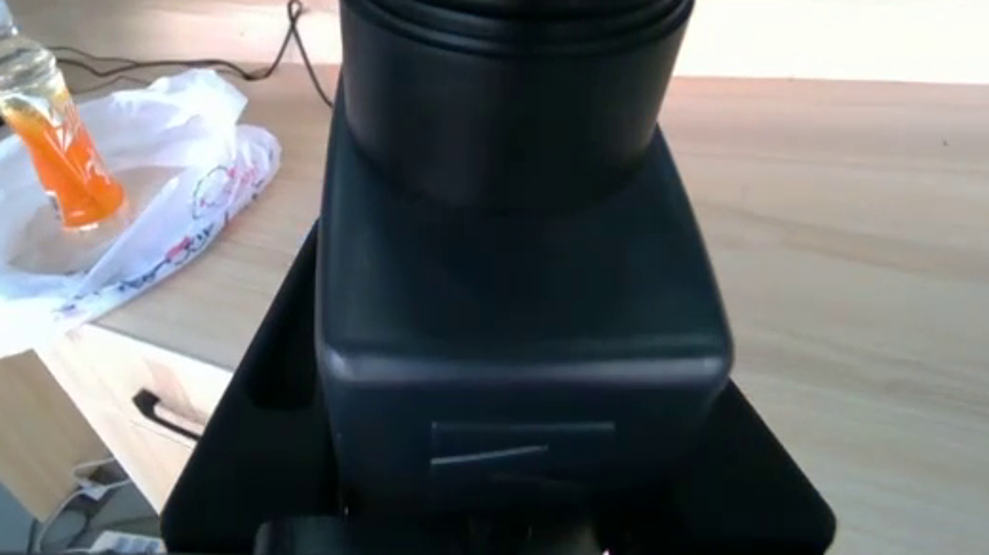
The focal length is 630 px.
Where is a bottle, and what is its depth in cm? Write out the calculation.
Pixel: (19, 84)
Opposite edges: (12, 129), (69, 92)
Apparent size = sqrt((69 - 12)^2 + (129 - 92)^2) = 68 px
Real size ≈ 5.5 cm
Depth = focal length * real size / apparent size = 630 * 5.5 / 68 = 51.0 cm
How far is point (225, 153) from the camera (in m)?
0.549
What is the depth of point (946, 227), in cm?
39.7
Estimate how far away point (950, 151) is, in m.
0.456
